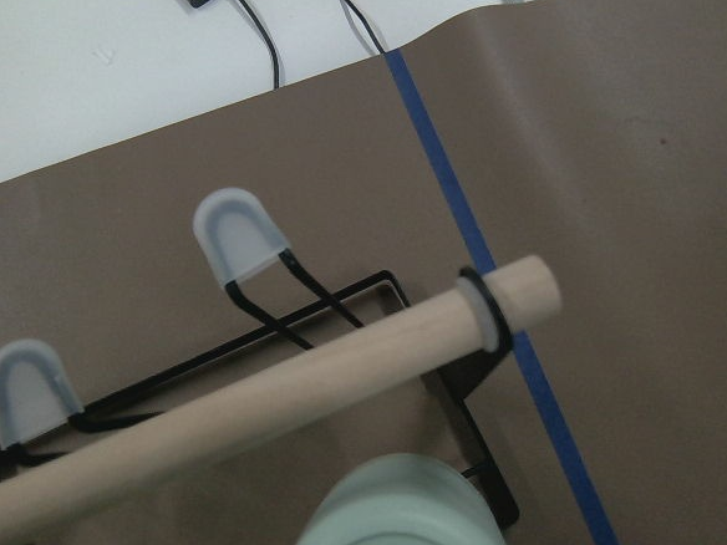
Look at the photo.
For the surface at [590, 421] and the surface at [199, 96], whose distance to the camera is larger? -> The surface at [199, 96].
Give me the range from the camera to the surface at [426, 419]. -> 0.287m.
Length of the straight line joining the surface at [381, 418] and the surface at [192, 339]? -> 0.110m.
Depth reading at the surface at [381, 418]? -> 0.289m.
